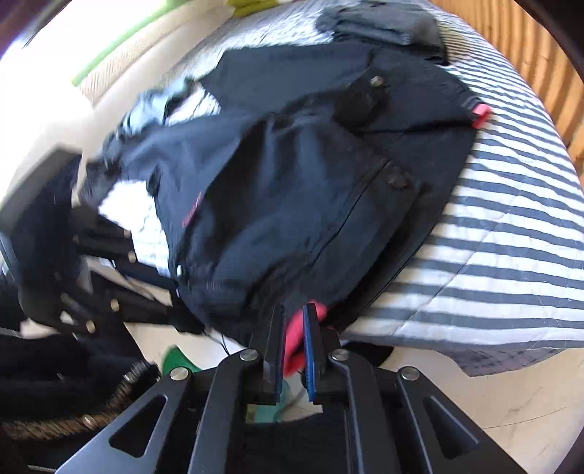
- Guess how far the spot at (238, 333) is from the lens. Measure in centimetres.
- Approximately 20.6 cm.
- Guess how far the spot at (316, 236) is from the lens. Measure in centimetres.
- Approximately 18.1 cm.
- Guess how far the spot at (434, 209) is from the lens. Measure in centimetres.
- Approximately 16.8 cm.
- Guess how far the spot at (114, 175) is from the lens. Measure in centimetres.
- Approximately 47.7 cm.
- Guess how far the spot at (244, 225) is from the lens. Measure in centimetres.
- Approximately 21.4 cm.
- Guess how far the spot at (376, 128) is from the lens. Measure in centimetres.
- Approximately 21.8 cm.
